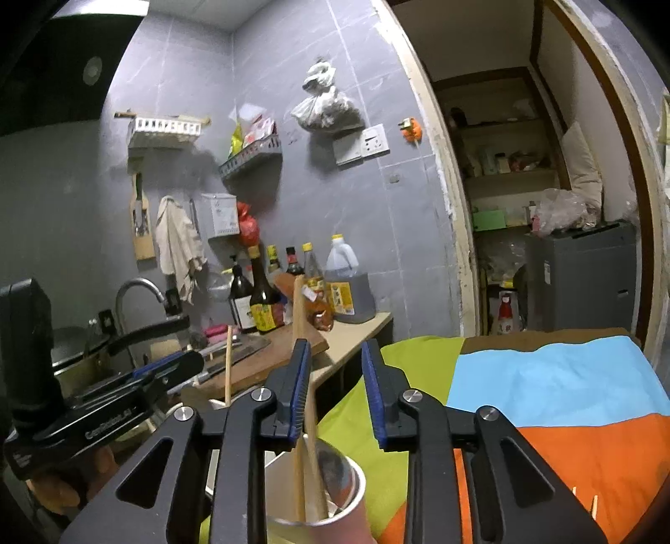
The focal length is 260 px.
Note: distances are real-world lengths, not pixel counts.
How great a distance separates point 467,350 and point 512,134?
1.857 meters

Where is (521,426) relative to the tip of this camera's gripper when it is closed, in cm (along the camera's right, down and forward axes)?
(21.0, 12.8, 6.4)

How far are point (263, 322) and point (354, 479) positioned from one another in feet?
2.239

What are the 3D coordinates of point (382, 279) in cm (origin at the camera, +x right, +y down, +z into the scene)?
(14.6, -0.1, 74.9)

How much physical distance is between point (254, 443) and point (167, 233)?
810 mm

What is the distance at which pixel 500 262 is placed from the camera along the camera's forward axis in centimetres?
156.5

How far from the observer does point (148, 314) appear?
2.112ft

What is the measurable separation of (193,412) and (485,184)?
203.2cm

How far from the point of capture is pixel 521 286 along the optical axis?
1.259 m

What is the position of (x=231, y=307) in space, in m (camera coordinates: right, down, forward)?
(-0.356, 0.098, 0.860)

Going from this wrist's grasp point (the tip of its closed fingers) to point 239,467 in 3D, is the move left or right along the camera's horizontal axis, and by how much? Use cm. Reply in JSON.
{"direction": "left", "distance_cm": 2.4}

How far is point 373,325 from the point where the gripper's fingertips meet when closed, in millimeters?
566

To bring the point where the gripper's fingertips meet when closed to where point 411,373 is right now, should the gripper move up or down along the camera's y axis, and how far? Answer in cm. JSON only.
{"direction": "down", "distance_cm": 11.1}

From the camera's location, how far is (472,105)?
140.8 cm

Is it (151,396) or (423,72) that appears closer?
(151,396)

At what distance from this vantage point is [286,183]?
862mm

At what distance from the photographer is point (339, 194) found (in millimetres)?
761

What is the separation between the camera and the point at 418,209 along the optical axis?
0.648 m

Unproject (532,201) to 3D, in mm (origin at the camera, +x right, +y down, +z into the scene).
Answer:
(1438, -560, 1382)

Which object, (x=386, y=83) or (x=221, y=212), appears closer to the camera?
(x=386, y=83)

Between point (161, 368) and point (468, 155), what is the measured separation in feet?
6.623

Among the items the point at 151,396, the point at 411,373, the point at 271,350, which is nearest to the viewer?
the point at 151,396

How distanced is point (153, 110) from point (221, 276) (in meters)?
0.709

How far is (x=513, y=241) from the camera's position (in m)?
1.468

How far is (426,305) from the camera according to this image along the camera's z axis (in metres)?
0.693

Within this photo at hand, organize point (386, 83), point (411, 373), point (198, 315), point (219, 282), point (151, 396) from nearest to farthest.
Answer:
point (151, 396) < point (411, 373) < point (386, 83) < point (198, 315) < point (219, 282)
